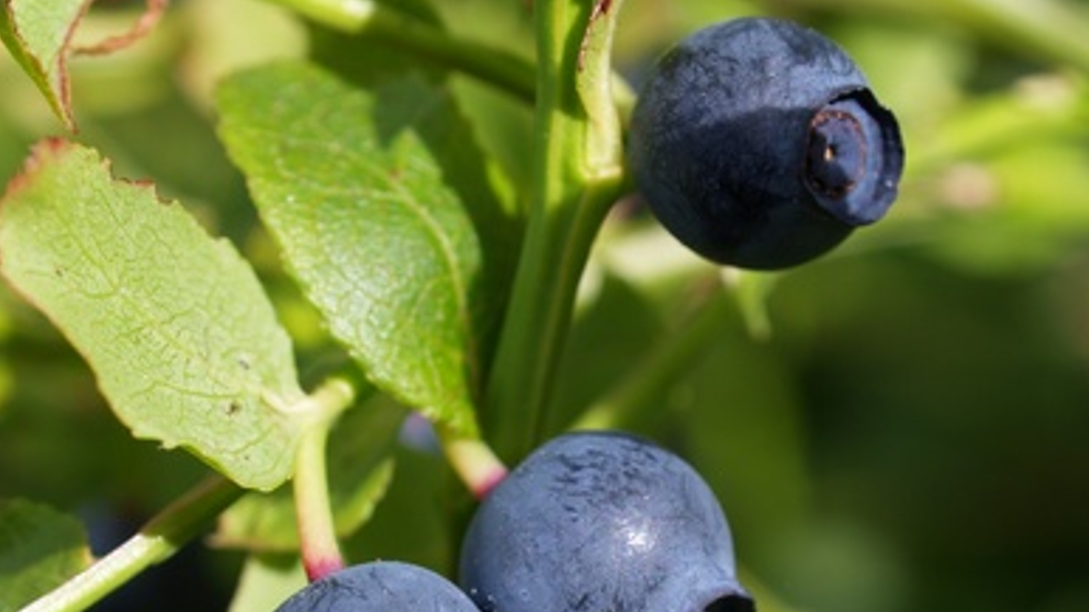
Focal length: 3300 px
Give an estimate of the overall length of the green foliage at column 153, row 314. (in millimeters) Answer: 11 mm.
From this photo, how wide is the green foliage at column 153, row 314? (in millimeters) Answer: 5 mm.
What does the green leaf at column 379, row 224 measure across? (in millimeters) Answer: 6 mm.
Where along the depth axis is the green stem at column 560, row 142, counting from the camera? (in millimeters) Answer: 91 mm.
